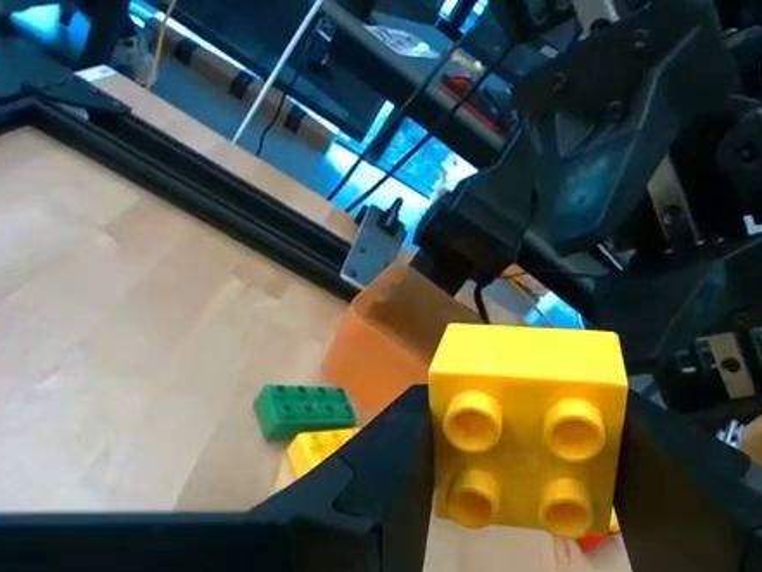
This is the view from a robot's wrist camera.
If a grasp were aimed at the exact centre of this view, on which side of the yellow block at column 526, row 382 would the gripper close, right or left?
left
Suppose a bug flipped the camera feed horizontally. Would the yellow block at column 526, row 382 then show up to the right or left of the smooth green plastic block at column 296, row 408?
left
